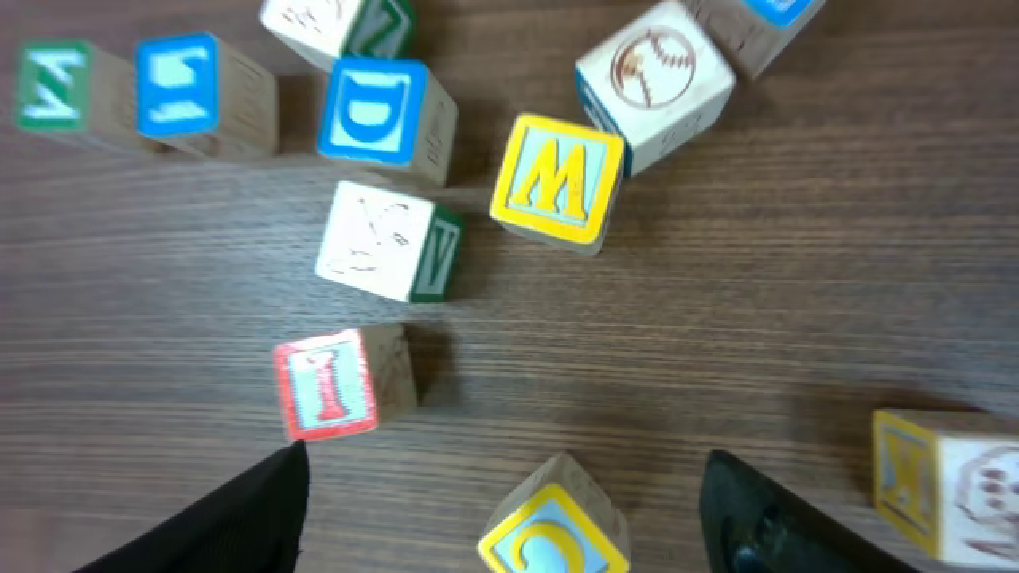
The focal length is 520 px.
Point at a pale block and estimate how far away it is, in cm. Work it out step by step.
Position in the image: (390, 241)
Endpoints: (327, 227), (455, 262)
Span in the image = √((455 - 327)² + (262 - 227)²) = 133 px
Actual span ≈ 4.1 cm
Depth = focal length × actual span / span in the image = 520 × 4.1 / 133 = 16.0 cm
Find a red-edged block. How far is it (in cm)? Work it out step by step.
Position in the image: (344, 376)
Endpoints: (280, 396), (410, 370)
Span in the image = √((410 - 280)² + (396 - 370)²) = 133 px
Actual span ≈ 4.0 cm
Depth = focal length × actual span / span in the image = 520 × 4.0 / 133 = 15.6 cm
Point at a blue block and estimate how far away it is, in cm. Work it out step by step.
Position in the image: (376, 86)
Endpoints: (365, 159), (381, 59)
Span in the image = √((381 - 365)² + (159 - 59)²) = 101 px
Actual span ≈ 3.0 cm
Depth = focal length × actual span / span in the image = 520 × 3.0 / 101 = 15.4 cm
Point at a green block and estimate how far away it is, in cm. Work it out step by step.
Position in the image: (51, 101)
Endpoints: (50, 130), (56, 40)
Span in the image = √((56 - 50)² + (130 - 40)²) = 90 px
Actual span ≈ 3.1 cm
Depth = focal length × actual span / span in the image = 520 × 3.1 / 90 = 17.9 cm
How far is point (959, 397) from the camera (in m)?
0.144
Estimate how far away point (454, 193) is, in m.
0.176
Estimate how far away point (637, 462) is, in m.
0.160
